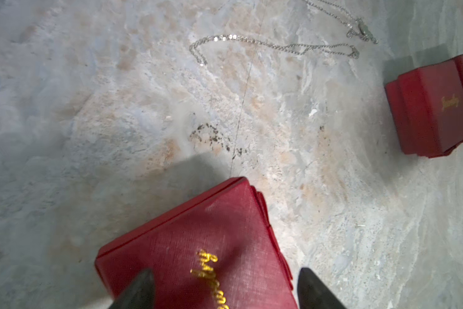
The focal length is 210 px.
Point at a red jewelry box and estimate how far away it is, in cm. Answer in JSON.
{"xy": [426, 95], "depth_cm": 21.1}
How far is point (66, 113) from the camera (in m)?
0.121
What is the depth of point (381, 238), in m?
0.217
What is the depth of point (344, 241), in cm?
19.6
